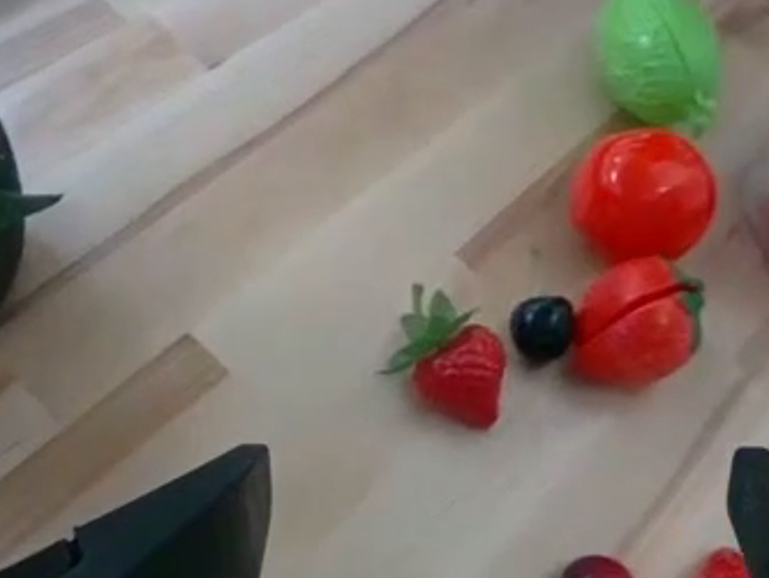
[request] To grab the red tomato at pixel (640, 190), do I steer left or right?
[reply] right
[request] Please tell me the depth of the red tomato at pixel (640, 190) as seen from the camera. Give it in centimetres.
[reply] 27
